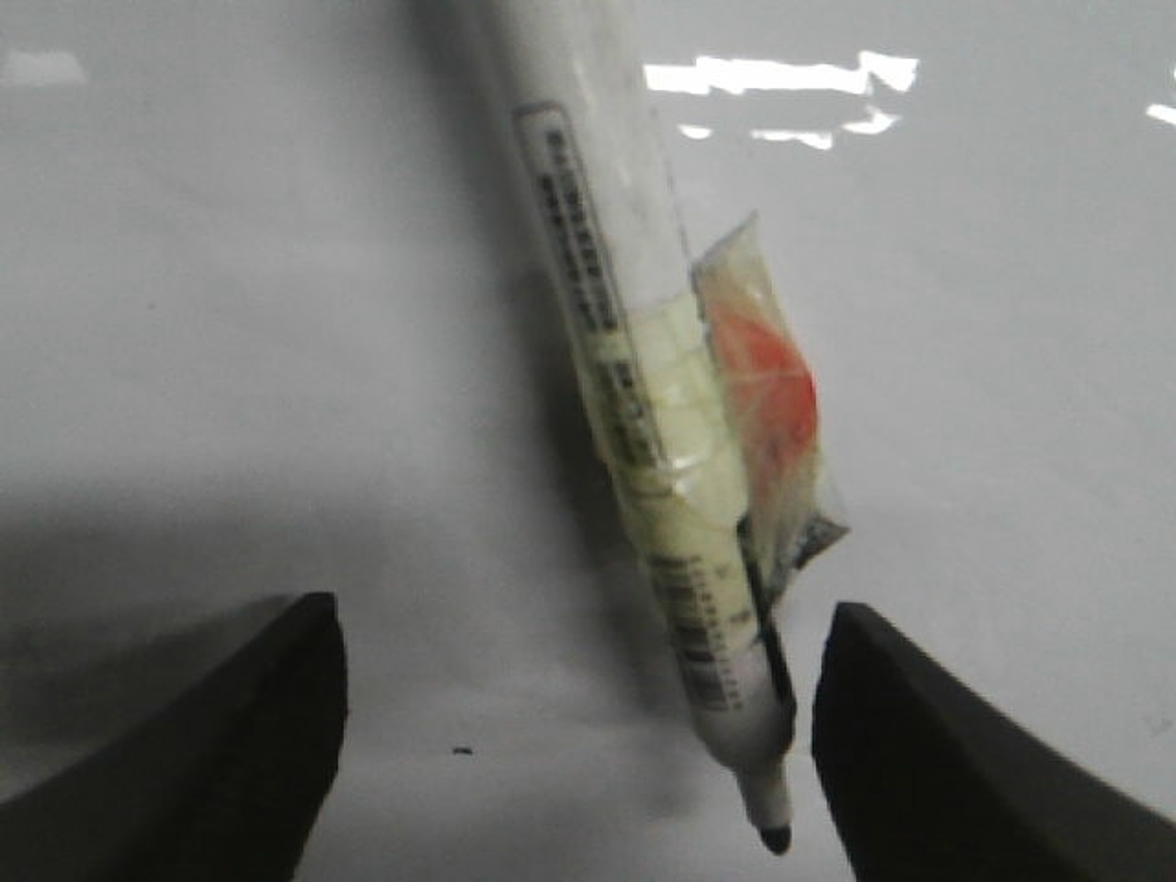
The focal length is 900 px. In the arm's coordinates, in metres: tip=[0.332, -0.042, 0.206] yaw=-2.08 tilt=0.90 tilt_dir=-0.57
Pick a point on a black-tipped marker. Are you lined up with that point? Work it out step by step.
Black-tipped marker: at (778, 836)
Spot straight below the gripper: (563, 718)
Offset right in the image ≈ 0.029 m
Offset up in the image ≈ -0.018 m
Image right, in the arm's axes = (cos(yaw), sin(yaw)) = (cos(-2.08), sin(-2.08)) = (-0.487, -0.873)
Image up, in the arm's axes = (-sin(yaw), cos(yaw)) = (0.873, -0.487)
Move = offset right × image right + offset up × image up = 0.029 × (-0.487, -0.873) + (-0.018) × (0.873, -0.487) = (-0.030, -0.017) m
Goal = tip + move = (0.332, -0.042) + (-0.030, -0.017) = (0.302, -0.059) m
Length of the move = √((-0.030)² + (-0.017)²) = 0.034 m
Lined up (within 0.02 m)? 0.034 ≥ 0.02, so no
